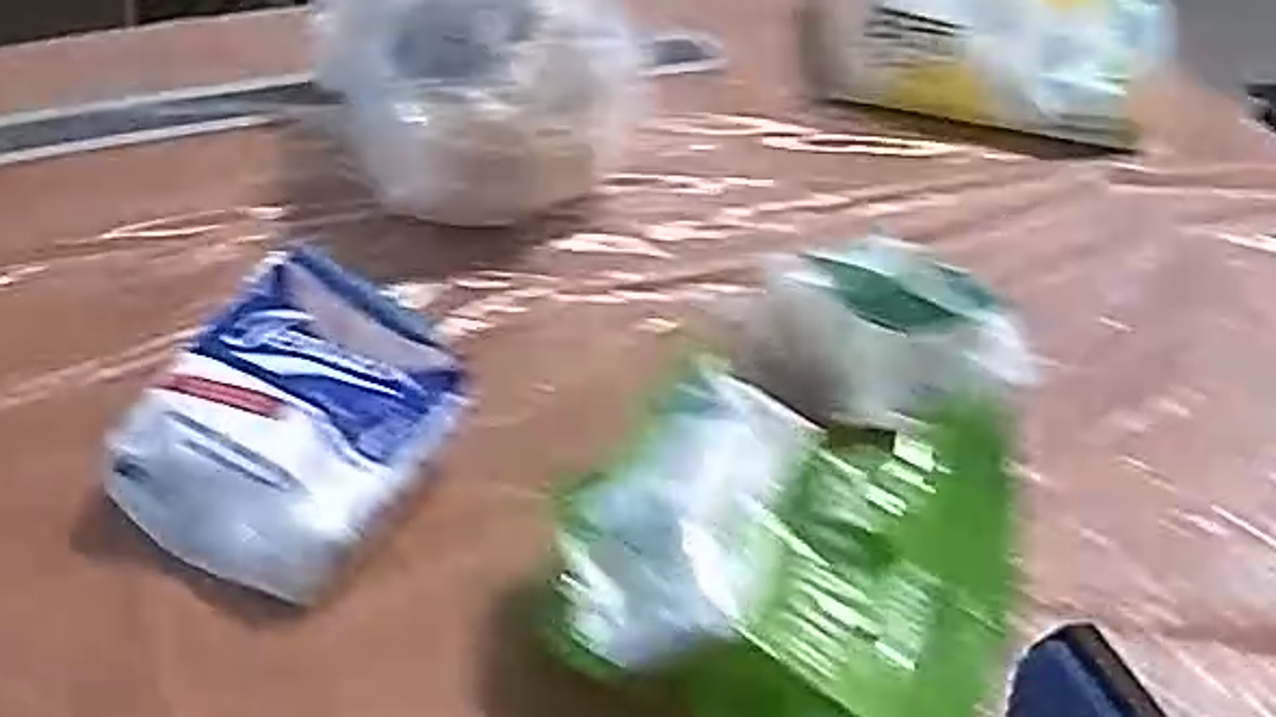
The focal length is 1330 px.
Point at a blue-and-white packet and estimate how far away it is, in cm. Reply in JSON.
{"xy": [291, 440], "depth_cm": 26.7}
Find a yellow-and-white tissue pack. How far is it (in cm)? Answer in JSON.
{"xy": [995, 18], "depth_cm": 42.7}
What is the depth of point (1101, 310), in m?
0.366
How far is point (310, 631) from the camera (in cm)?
26.2
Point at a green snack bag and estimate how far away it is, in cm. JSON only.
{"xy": [789, 588], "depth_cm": 24.9}
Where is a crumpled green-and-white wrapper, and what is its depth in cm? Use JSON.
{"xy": [889, 317], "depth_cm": 30.4}
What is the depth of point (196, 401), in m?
0.269
